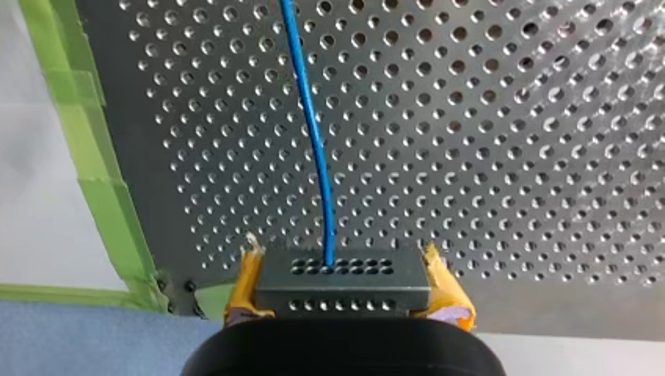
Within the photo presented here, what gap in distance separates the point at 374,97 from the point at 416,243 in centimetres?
12.5

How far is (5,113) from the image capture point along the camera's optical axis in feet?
1.222

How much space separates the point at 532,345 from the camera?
42.5cm

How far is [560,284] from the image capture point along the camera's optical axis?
37.4 centimetres

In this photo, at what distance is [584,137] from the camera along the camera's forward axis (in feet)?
1.008

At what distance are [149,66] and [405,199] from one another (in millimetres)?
204

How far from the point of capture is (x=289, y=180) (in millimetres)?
364

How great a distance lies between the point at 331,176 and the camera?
35.2 cm

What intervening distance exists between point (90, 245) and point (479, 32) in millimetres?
377

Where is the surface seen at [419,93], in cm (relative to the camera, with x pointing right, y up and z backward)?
(5.5, 7.0, -30.8)

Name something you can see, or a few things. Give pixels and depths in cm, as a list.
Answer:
- dark connector (342,282): 11.2 cm

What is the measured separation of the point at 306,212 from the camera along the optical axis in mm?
377

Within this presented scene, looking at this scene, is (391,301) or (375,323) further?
(391,301)

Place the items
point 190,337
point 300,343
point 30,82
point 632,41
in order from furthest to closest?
point 190,337 → point 30,82 → point 632,41 → point 300,343

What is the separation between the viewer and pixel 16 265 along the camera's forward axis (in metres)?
0.472

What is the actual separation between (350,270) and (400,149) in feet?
0.740

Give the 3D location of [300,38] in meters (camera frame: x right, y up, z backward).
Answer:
(-0.022, 0.103, -0.299)

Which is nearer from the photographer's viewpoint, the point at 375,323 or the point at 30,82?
the point at 375,323
